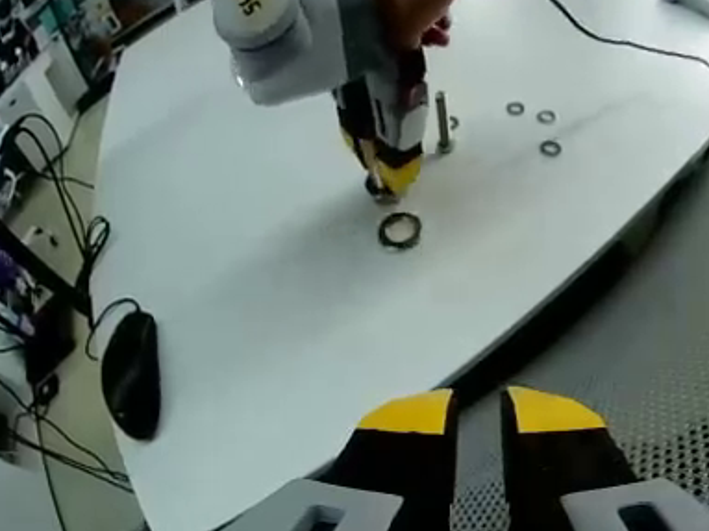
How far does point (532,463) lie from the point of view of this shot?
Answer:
6.6 centimetres
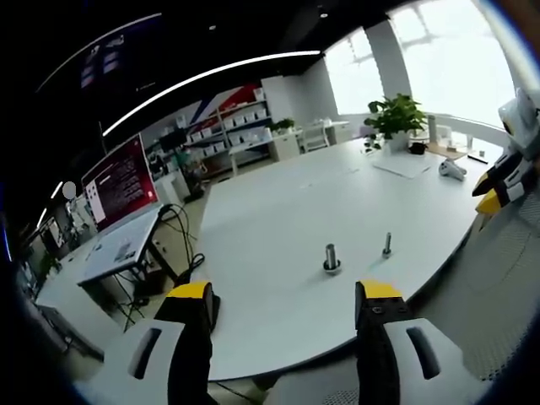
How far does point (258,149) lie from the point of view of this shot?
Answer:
517.7 centimetres
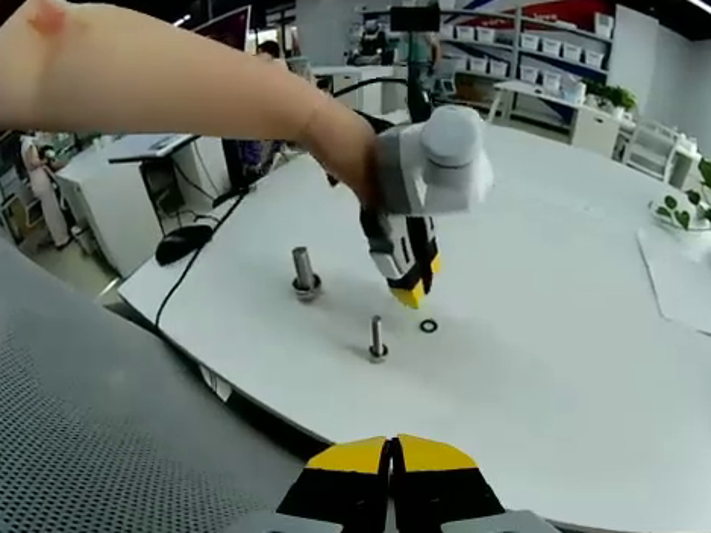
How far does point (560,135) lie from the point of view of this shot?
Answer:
370.5 centimetres
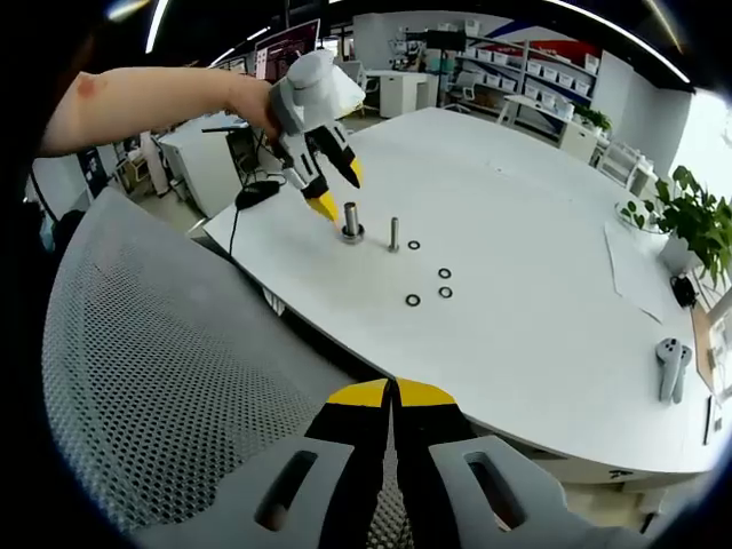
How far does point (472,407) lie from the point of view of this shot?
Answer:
22.3 centimetres
